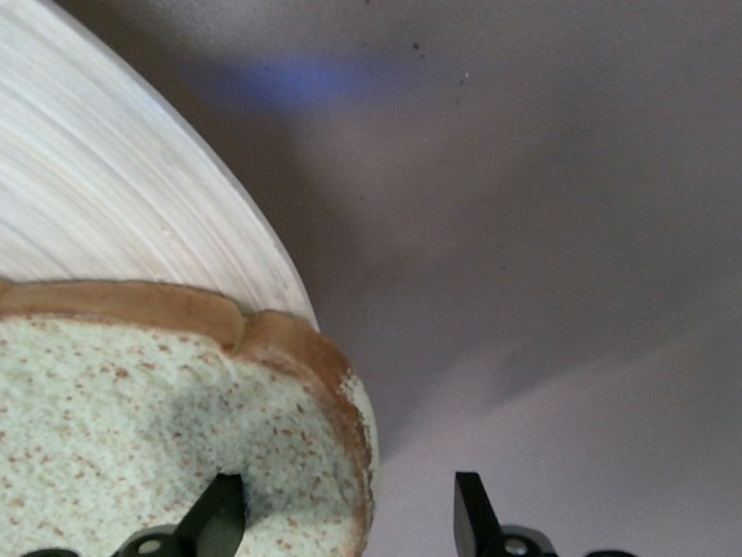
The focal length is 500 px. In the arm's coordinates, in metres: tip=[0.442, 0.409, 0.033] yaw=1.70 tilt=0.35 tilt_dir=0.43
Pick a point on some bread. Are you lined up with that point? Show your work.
Bread: at (125, 414)
Spot straight below the gripper: (351, 493)
Error right in the picture ≈ -0.060 m
Error up in the picture ≈ 0.043 m
Picture right, in the arm's axes = (cos(yaw), sin(yaw)) = (cos(1.70), sin(1.70)) = (-0.129, 0.992)
Picture up, in the arm's axes = (-sin(yaw), cos(yaw)) = (-0.992, -0.129)
Move = error right × picture right + error up × picture up = -0.060 × (-0.129, 0.992) + 0.043 × (-0.992, -0.129) = (-0.035, -0.065) m
Target = tip + move = (0.442, 0.409) + (-0.035, -0.065) = (0.407, 0.344) m
Length of the move = √((-0.035)² + (-0.065)²) = 0.074 m
Lined up (within 0.02 m)? 0.074 ≥ 0.02, so no
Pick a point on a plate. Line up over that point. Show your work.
Plate: at (84, 179)
Spot straight below the gripper: (351, 493)
Error right in the picture ≈ -0.060 m
Error up in the picture ≈ 0.104 m
Picture right, in the arm's axes = (cos(yaw), sin(yaw)) = (cos(1.70), sin(1.70)) = (-0.129, 0.992)
Picture up, in the arm's axes = (-sin(yaw), cos(yaw)) = (-0.992, -0.129)
Move = error right × picture right + error up × picture up = -0.060 × (-0.129, 0.992) + 0.104 × (-0.992, -0.129) = (-0.095, -0.073) m
Target = tip + move = (0.442, 0.409) + (-0.095, -0.073) = (0.347, 0.336) m
Length of the move = √((-0.095)² + (-0.073)²) = 0.120 m
Lined up already (within 0.02 m)? 0.120 ≥ 0.02, so no
